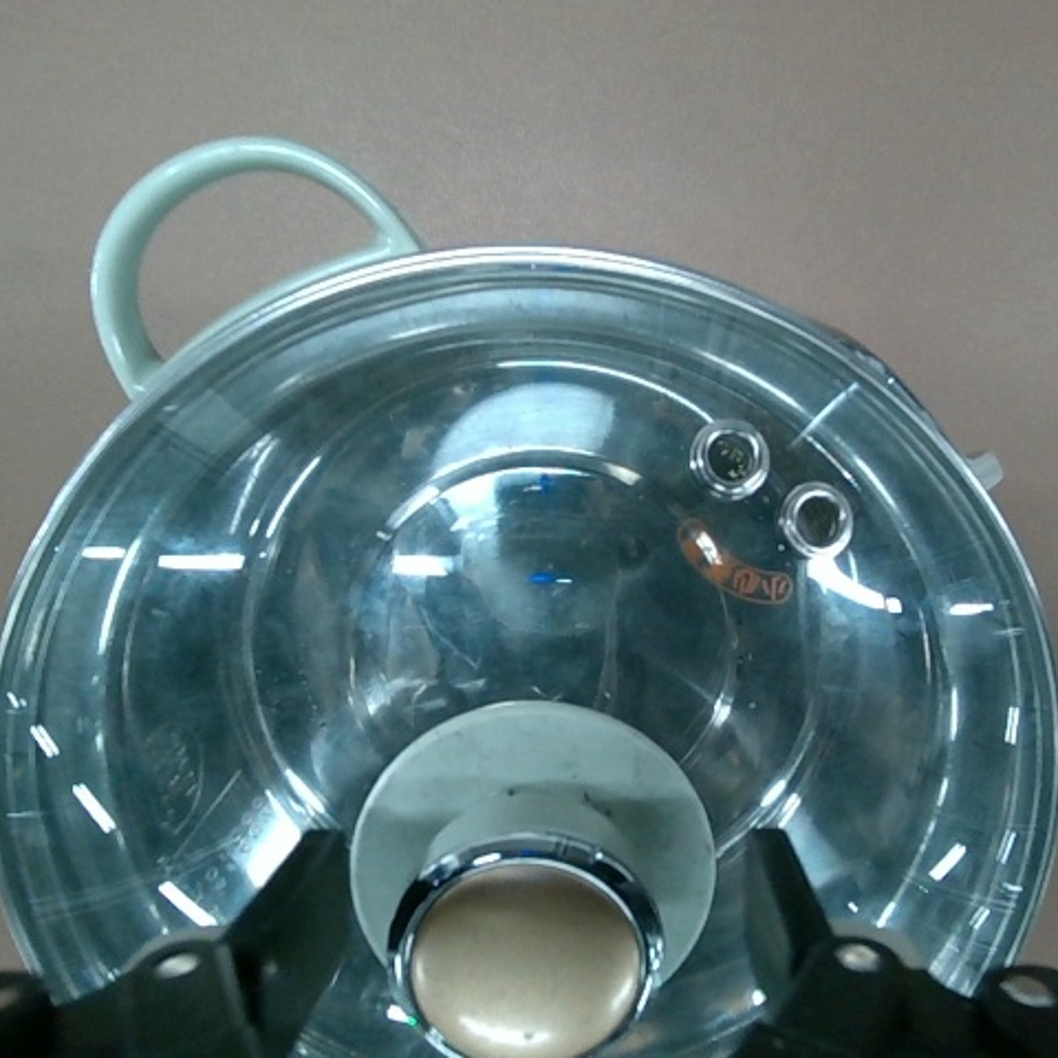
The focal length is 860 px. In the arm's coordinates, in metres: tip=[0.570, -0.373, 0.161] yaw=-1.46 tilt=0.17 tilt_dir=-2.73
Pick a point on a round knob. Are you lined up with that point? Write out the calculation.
Round knob: pixel (527, 964)
Spot straight below the gripper: (546, 861)
Offset right in the picture ≈ -0.003 m
Offset up in the picture ≈ -0.001 m
Picture right, in the arm's axes = (cos(yaw), sin(yaw)) = (cos(-1.46), sin(-1.46)) = (0.111, -0.994)
Picture up, in the arm's axes = (-sin(yaw), cos(yaw)) = (0.994, 0.111)
Move = offset right · picture right + offset up · picture up = -0.003 · (0.111, -0.994) + (-0.001) · (0.994, 0.111) = (-0.001, 0.003) m
Target = tip + move = (0.570, -0.373) + (-0.001, 0.003) = (0.569, -0.370) m
Length of the move = √((-0.001)² + 0.003²) = 0.003 m
Lined up (within 0.02 m)? 0.003 < 0.02, so yes
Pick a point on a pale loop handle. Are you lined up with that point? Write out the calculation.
Pale loop handle: pixel (208, 164)
Spot straight below the gripper: (546, 861)
Offset right in the picture ≈ -0.065 m
Offset up in the picture ≈ 0.134 m
Picture right, in the arm's axes = (cos(yaw), sin(yaw)) = (cos(-1.46), sin(-1.46)) = (0.111, -0.994)
Picture up, in the arm's axes = (-sin(yaw), cos(yaw)) = (0.994, 0.111)
Move = offset right · picture right + offset up · picture up = -0.065 · (0.111, -0.994) + 0.134 · (0.994, 0.111) = (0.126, 0.079) m
Target = tip + move = (0.570, -0.373) + (0.126, 0.079) = (0.696, -0.294) m
Length of the move = √(0.126² + 0.079²) = 0.149 m
Lined up (within 0.02 m)? 0.149 ≥ 0.02, so no
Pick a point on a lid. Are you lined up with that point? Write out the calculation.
Lid: pixel (228, 633)
Spot straight below the gripper: (546, 861)
Offset right in the picture ≈ -0.079 m
Offset up in the picture ≈ 0.027 m
Picture right, in the arm's axes = (cos(yaw), sin(yaw)) = (cos(-1.46), sin(-1.46)) = (0.111, -0.994)
Picture up, in the arm's axes = (-sin(yaw), cos(yaw)) = (0.994, 0.111)
Move = offset right · picture right + offset up · picture up = -0.079 · (0.111, -0.994) + 0.027 · (0.994, 0.111) = (0.018, 0.082) m
Target = tip + move = (0.570, -0.373) + (0.018, 0.082) = (0.588, -0.291) m
Length of the move = √(0.018² + 0.082²) = 0.084 m
Lined up (within 0.02 m)? 0.084 ≥ 0.02, so no
